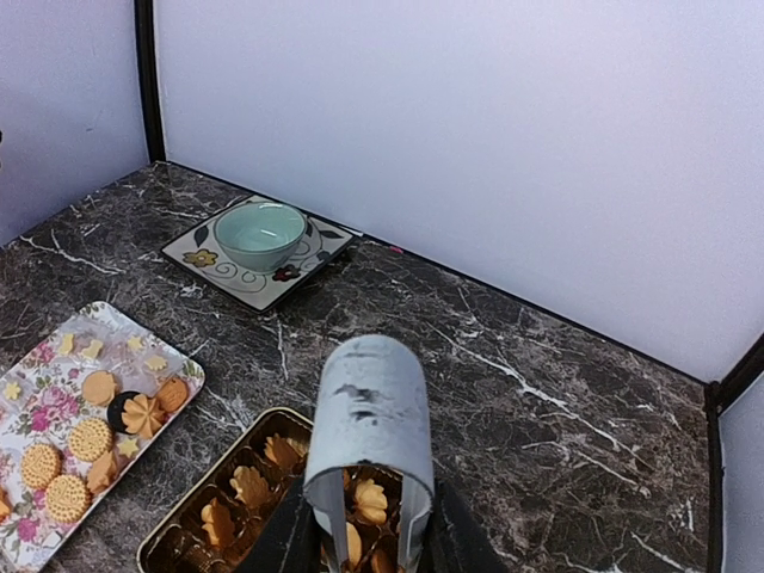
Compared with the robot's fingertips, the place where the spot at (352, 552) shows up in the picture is lower.
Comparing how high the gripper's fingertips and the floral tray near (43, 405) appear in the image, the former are lower.
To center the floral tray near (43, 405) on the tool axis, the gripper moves 35.3 centimeters to the left and 16.8 centimeters down.
